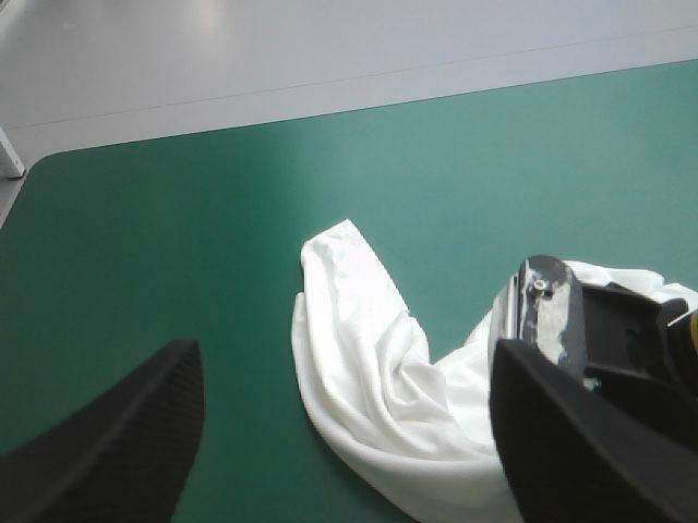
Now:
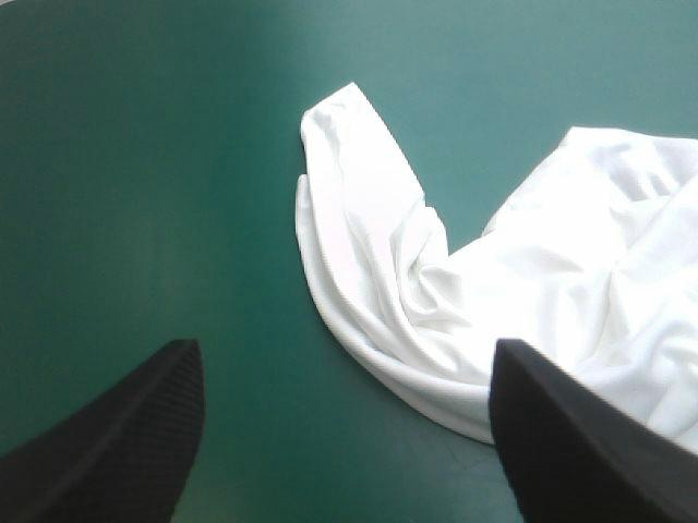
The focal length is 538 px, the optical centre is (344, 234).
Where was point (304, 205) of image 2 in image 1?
[300, 319]
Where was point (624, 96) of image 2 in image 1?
[581, 234]
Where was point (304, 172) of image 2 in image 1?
[302, 291]
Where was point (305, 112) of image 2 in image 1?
[305, 242]
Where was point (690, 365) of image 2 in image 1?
hidden
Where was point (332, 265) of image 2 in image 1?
[322, 367]
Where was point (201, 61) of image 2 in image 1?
[219, 203]
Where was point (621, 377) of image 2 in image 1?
hidden
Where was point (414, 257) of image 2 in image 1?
[399, 359]
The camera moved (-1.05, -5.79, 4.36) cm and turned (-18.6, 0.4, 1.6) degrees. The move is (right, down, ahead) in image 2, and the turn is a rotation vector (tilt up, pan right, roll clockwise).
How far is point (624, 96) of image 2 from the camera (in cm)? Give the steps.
Match in image 1: (581, 234)
Lens distortion: small
Without the rotation = (581, 234) rotated by (18.6, -0.4, -1.6) degrees = (587, 46)
Parallax in y = 46 - 96 = -50 px
Pixels from centre = 46 - 234 = -188 px
Depth = (focal length · move down - pixels from centre · move ahead) / parallax = (538 · (-5.79) - (-188) · 4.36) / (-50) = (-3115.02 - (-819.68)) / (-50) = -2295.34 / (-50) = 45.9 cm
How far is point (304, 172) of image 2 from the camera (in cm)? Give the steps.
Match in image 1: (302, 291)
Lens distortion: small
Without the rotation = (302, 291) rotated by (18.6, -0.4, -1.6) degrees = (297, 115)
Parallax in y = 115 - 172 = -57 px
Pixels from centre = 115 - 234 = -119 px
Depth = (focal length · move down - pixels from centre · move ahead) / parallax = (538 · (-5.79) - (-119) · 4.36) / (-57) = (-3115.02 - (-518.84)) / (-57) = -2596.18 / (-57) = 45.5 cm
